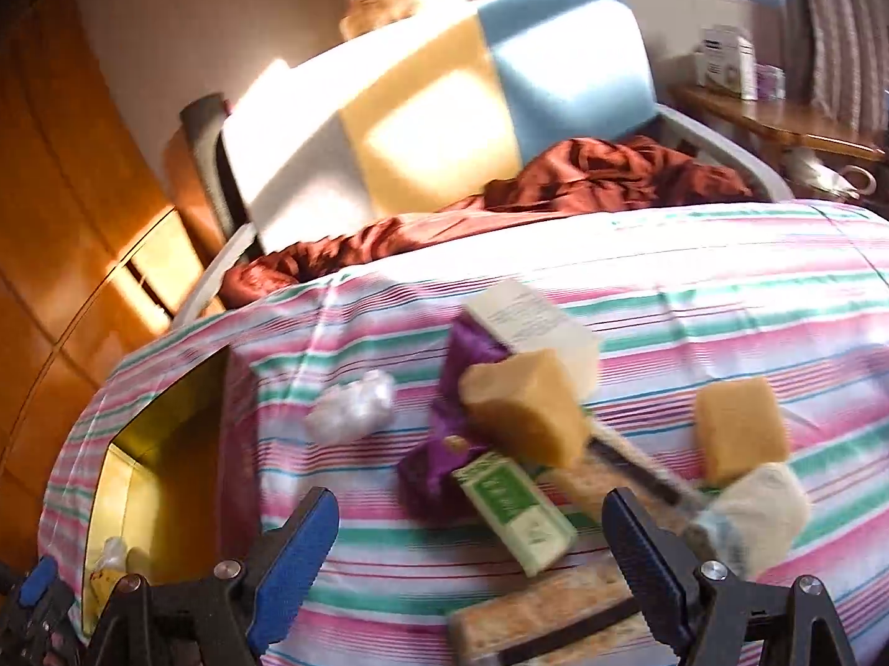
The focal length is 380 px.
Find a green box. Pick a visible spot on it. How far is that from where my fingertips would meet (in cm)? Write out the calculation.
Where the fingertips would meet: at (472, 488), depth ≈ 12.9 cm
Green box: at (515, 509), depth ≈ 19.4 cm
Ahead = object depth − fingertip depth = 19.4 − 12.9 = 6.5 cm
Right of the fingertips ≈ 2.3 cm
Down from the fingertips ≈ 3.0 cm
Distance = √(ahead² + right² + down²) = √(6.5² + 2.3² + 3.0²) = 7.5 cm
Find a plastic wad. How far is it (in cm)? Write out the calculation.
Pixel: (354, 407)
Edges: (341, 384), (363, 437)
Size in pixels = √((363 − 341)² + (437 − 384)²) = 57 px
Real size ≈ 4.2 cm
Distance = focal length × real size ÷ size in pixels = 380 × 4.2 ÷ 57 = 28.0 cm
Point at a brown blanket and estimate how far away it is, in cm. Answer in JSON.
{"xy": [571, 180], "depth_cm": 49.1}
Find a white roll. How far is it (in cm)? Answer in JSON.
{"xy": [758, 509], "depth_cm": 13.4}
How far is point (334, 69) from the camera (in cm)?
64.5
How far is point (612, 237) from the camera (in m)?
0.371
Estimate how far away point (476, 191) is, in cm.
85.3
